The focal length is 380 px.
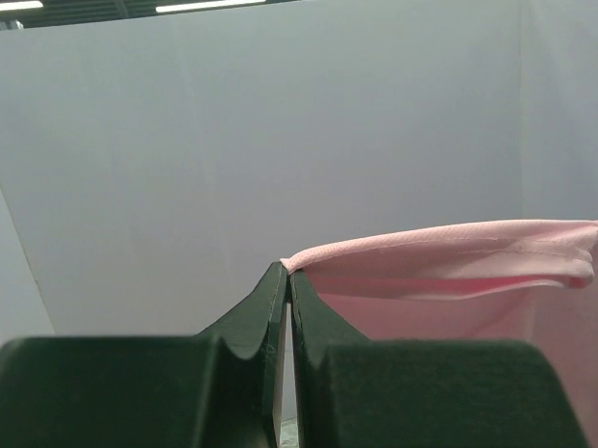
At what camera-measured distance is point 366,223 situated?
0.940 meters

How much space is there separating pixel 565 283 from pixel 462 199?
0.876 m

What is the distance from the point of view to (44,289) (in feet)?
2.540

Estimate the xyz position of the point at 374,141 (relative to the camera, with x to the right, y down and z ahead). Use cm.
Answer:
(17.9, -19.7, 90.2)

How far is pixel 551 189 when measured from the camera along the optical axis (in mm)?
969

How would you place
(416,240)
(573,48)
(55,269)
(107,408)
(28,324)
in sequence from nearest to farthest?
(107,408), (416,240), (28,324), (55,269), (573,48)

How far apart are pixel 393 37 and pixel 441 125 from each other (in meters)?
0.241

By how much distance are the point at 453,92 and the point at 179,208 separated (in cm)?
71.0

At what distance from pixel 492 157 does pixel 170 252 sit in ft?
2.760

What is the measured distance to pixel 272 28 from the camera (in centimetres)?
78.9

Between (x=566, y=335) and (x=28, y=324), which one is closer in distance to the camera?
(x=566, y=335)

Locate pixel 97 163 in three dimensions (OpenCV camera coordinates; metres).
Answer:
(-0.409, -0.124, 0.755)

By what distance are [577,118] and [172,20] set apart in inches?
35.69

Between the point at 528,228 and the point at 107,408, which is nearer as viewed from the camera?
the point at 107,408

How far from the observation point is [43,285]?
30.40 inches

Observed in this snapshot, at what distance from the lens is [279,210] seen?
87.4 centimetres

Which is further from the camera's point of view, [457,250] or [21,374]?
[457,250]

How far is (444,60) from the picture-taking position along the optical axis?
910mm

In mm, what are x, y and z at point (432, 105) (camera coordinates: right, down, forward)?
(324, -288, 923)

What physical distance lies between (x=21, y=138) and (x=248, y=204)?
46.3cm

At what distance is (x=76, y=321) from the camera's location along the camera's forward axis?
2.626 feet

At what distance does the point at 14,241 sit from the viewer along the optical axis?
0.755 m

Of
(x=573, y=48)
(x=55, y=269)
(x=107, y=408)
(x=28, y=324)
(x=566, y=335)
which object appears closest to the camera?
(x=107, y=408)
